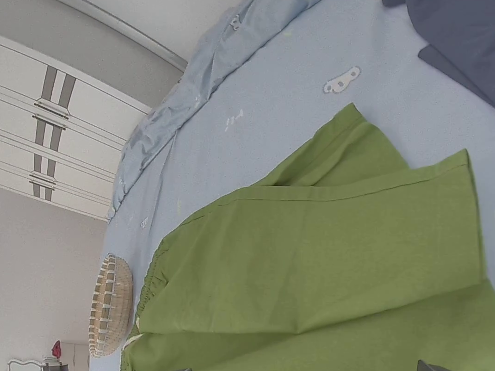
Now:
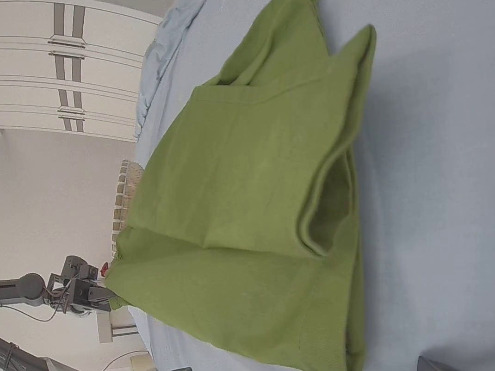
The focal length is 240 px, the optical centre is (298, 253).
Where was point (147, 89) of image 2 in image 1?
[129, 177]
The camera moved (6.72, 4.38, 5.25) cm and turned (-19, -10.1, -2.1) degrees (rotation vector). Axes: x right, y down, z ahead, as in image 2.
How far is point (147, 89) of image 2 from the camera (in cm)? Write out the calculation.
Same point in image 1: (129, 177)
Lens distortion: too large to triangulate
Depth ≈ 75.2 cm
